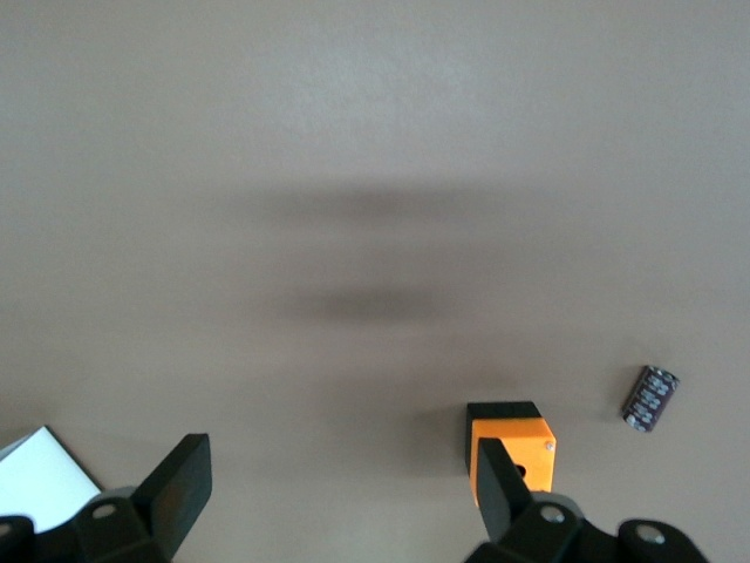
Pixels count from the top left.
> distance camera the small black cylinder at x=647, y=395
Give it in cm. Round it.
45
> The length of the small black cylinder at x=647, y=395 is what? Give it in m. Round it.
0.07
